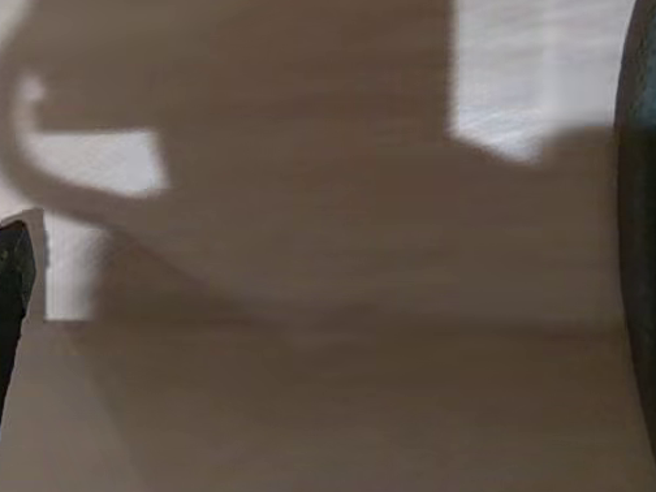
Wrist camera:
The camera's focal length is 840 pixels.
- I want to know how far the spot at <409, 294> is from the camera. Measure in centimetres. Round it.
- approximately 11 centimetres
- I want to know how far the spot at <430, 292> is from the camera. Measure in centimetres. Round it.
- approximately 11 centimetres
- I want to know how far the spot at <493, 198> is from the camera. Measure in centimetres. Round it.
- approximately 11 centimetres
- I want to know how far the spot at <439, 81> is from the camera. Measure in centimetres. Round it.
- approximately 11 centimetres
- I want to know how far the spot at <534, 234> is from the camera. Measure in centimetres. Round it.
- approximately 11 centimetres
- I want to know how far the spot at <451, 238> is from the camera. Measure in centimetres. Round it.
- approximately 11 centimetres
